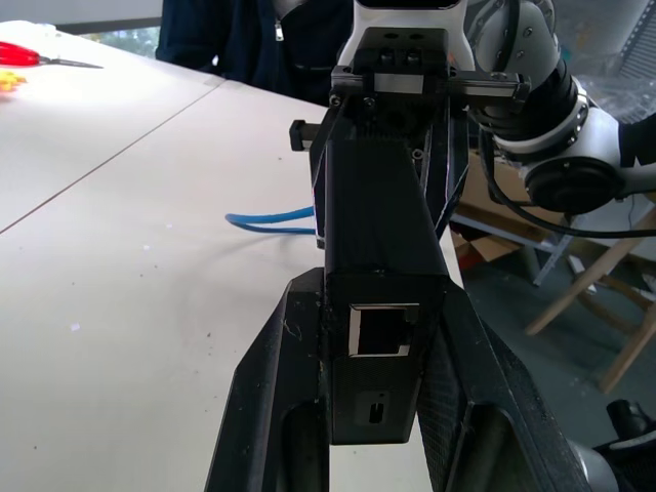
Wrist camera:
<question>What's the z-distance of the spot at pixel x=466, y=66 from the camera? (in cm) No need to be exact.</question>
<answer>Approx. 17 centimetres</answer>
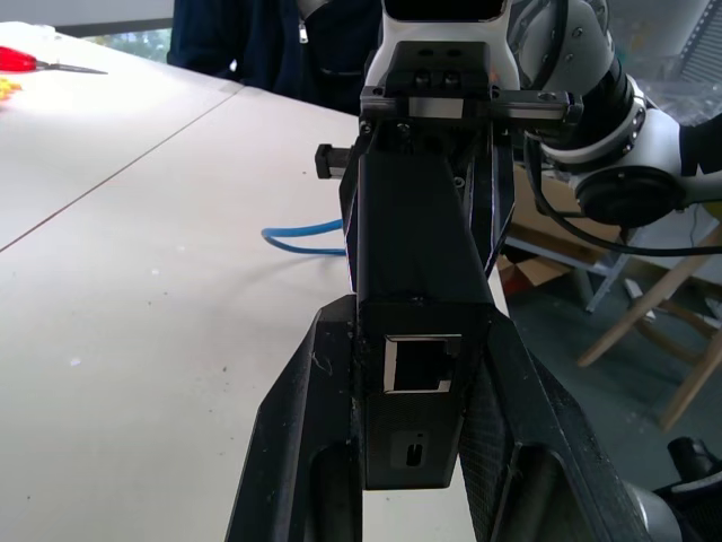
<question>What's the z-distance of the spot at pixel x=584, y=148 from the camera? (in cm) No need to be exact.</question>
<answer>Approx. 29 centimetres</answer>
